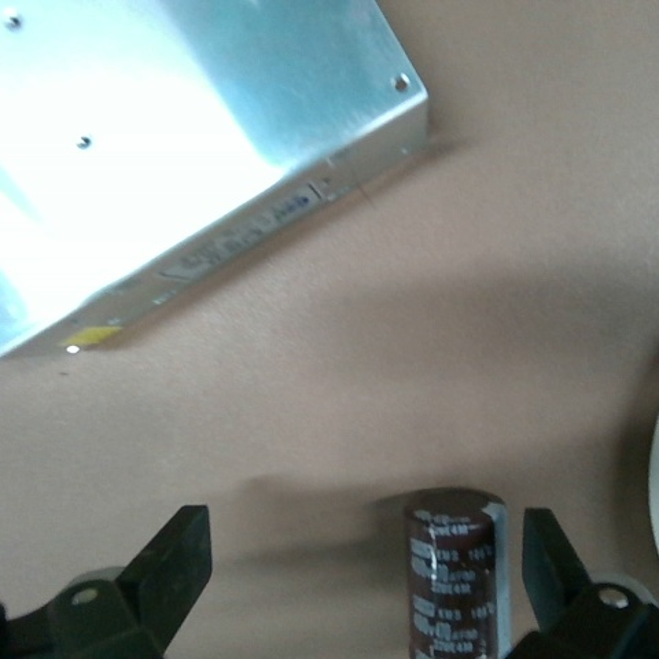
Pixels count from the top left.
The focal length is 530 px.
Do you know how far the fingertips are from the capacitor at pixel column 452, row 571 (cm)?
Answer:
Close to 3.3 centimeters.
